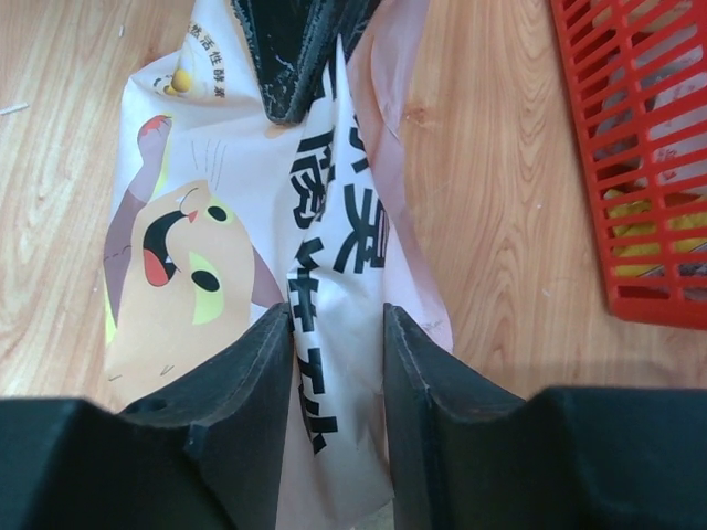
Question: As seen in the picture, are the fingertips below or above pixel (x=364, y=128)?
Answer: Below.

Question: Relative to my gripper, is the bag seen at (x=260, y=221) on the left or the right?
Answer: Left.

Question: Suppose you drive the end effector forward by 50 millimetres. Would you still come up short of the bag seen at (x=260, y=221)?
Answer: No.

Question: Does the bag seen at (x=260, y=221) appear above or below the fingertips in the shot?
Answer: Above.

